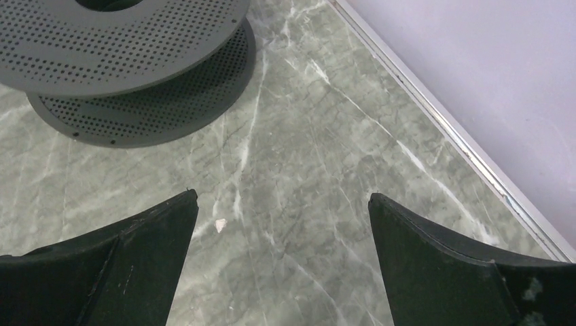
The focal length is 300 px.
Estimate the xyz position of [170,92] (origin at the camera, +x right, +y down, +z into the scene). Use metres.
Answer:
(-0.104, -0.059, 0.250)

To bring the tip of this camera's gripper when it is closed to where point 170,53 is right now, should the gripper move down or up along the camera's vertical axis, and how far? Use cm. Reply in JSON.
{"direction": "up", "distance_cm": 8.7}

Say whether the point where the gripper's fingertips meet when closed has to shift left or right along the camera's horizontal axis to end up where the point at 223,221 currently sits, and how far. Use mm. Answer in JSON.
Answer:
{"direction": "left", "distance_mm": 43}

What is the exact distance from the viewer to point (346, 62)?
0.280 metres

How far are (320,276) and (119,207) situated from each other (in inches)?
5.85

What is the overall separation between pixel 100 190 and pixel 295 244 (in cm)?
14.6

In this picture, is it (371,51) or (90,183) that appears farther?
(371,51)

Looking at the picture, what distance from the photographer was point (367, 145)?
0.795ft

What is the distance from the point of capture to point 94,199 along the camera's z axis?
0.686 ft

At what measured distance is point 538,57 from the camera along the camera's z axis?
0.215m

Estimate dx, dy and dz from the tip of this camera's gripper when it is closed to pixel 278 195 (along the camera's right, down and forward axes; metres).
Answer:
(-0.005, 0.007, 0.069)

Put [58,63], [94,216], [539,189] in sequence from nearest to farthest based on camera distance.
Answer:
1. [58,63]
2. [94,216]
3. [539,189]

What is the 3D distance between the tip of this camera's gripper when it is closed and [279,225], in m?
0.066

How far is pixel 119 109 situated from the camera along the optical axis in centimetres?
24.2

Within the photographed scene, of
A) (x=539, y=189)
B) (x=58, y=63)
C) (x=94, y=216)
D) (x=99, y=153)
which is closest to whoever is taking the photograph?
(x=58, y=63)

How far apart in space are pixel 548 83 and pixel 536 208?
3.87 inches

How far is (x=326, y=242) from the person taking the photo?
0.676 feet

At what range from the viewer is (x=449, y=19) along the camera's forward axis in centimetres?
26.2

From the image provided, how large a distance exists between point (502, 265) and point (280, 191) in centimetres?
17.1

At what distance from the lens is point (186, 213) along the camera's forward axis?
136 millimetres

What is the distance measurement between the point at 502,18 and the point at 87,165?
0.335m

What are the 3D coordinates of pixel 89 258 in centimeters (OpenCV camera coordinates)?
(-5.1, 2.4, 7.3)

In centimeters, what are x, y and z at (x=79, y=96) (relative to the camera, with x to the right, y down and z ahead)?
(-12.4, -3.8, 16.9)

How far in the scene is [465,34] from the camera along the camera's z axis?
25.5 cm

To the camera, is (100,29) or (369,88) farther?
(369,88)

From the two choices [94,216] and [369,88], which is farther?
[369,88]

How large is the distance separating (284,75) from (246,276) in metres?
0.173
